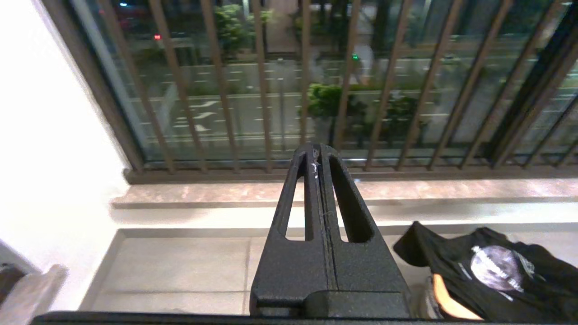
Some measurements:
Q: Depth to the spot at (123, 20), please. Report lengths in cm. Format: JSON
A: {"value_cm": 77.8}
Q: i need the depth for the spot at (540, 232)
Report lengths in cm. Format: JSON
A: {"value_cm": 128.8}
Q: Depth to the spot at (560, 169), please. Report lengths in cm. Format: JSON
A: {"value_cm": 112.2}
